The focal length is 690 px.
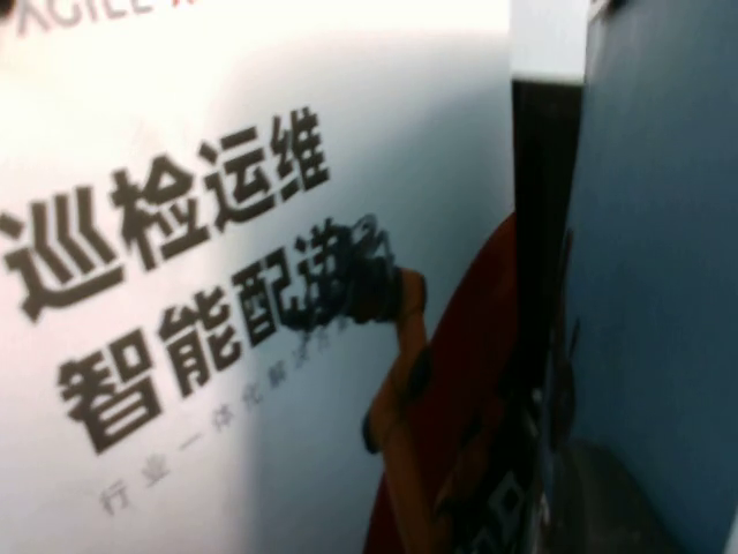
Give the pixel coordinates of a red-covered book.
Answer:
(461,382)

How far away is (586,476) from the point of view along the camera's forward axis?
0.094 metres

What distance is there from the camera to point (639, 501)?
0.088 metres

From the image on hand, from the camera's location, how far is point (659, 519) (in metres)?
0.083

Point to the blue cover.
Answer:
(657, 230)
